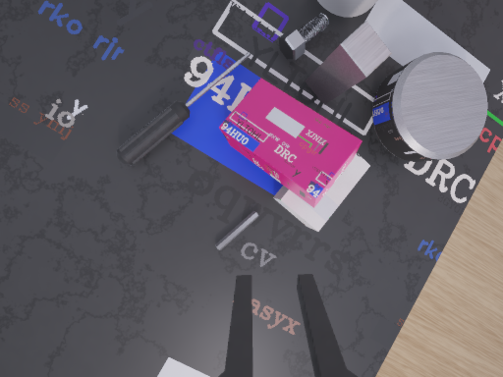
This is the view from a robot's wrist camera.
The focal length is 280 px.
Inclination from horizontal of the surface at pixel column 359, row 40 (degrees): 0
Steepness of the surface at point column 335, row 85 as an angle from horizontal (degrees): 90
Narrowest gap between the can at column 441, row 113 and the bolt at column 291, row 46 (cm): 7
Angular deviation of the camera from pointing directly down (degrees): 9
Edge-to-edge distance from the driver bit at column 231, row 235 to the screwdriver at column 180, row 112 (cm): 9
